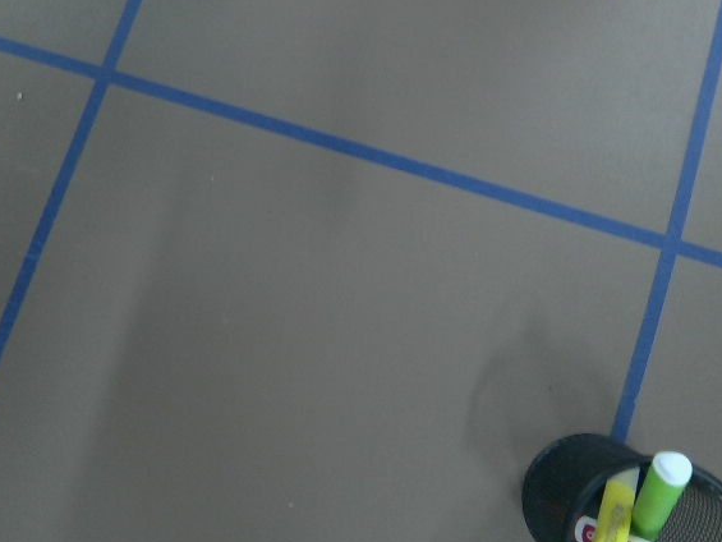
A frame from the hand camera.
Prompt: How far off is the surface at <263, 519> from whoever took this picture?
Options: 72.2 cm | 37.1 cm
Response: 37.1 cm

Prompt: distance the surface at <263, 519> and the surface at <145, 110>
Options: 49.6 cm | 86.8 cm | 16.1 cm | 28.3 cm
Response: 28.3 cm

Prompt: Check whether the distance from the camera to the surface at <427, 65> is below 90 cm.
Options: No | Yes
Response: Yes

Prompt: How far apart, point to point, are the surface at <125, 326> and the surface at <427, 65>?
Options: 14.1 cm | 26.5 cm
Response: 26.5 cm

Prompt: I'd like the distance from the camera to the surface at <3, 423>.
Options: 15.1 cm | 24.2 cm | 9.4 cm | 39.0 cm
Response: 39.0 cm

